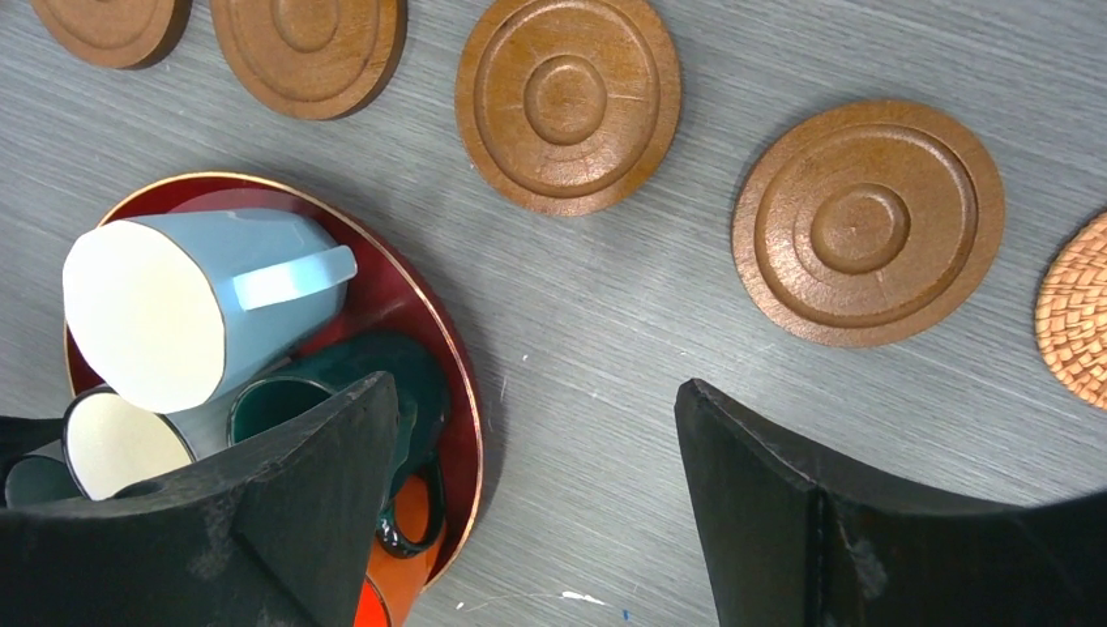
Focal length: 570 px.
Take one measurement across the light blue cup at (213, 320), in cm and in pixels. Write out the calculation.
Real size ≈ 8.1 cm
Edges: (201, 212), (222, 395)
Size in the image = sqrt((222 - 201)^2 + (395 - 212)^2) = 184 px
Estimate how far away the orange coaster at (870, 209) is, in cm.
25.6
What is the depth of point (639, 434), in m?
0.318
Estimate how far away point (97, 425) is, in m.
0.282
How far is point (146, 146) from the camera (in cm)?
34.5
